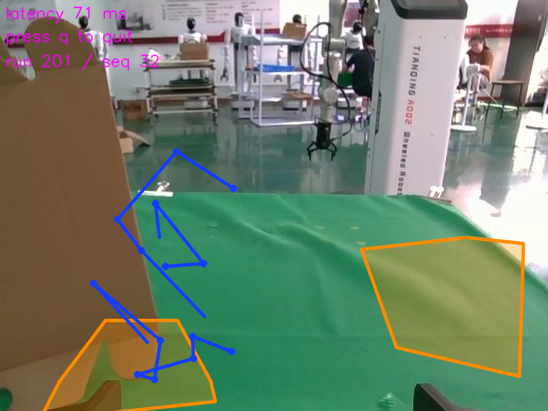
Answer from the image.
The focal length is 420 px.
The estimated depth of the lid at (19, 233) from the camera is 0.391 m.
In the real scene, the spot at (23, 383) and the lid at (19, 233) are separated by 0.168 m, point to point.
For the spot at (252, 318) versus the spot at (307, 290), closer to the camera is the spot at (252, 318).
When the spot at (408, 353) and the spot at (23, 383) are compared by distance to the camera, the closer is the spot at (23, 383).
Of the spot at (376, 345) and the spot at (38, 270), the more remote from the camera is the spot at (376, 345).
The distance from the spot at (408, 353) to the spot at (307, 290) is 0.195 m.
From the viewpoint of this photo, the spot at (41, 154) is 0.376 m away.
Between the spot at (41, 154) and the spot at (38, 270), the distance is 0.122 m.
